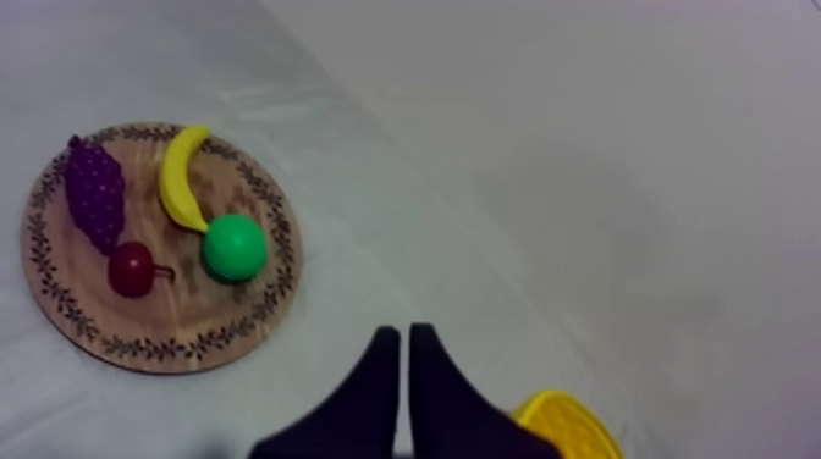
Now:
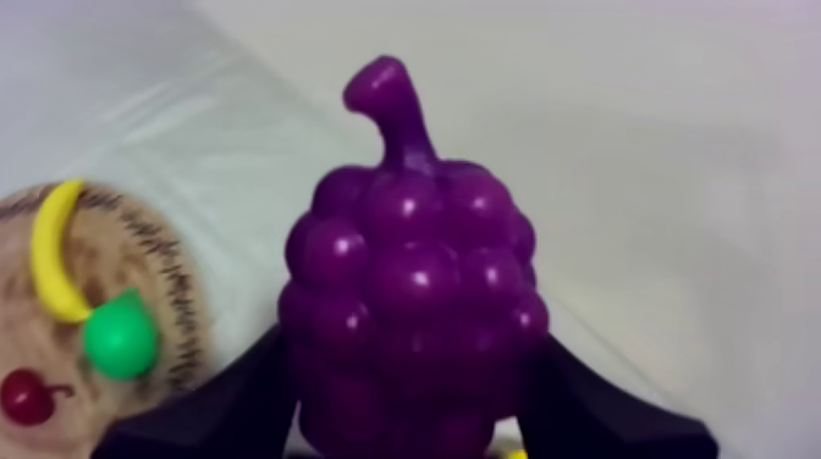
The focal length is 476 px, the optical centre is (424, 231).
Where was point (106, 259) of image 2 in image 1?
[219, 193]
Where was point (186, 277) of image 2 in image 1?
[286, 223]
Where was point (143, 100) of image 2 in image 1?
[257, 93]
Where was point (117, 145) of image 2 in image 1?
[235, 118]
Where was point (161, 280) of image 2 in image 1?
[268, 220]
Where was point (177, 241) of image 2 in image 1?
[281, 197]
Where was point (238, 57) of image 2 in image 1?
[332, 86]
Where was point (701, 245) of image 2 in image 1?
[673, 275]
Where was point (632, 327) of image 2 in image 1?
[613, 347]
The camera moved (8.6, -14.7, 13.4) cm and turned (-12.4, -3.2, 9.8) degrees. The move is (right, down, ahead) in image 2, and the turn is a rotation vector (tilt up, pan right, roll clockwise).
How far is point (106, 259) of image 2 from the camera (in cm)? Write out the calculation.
Same point in image 1: (219, 193)
Lens distortion: too large to triangulate
Depth by eye: about 39.2 cm
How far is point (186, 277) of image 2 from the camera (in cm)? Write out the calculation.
Same point in image 1: (286, 223)
Lens distortion: too large to triangulate
Depth by eye: about 41.2 cm
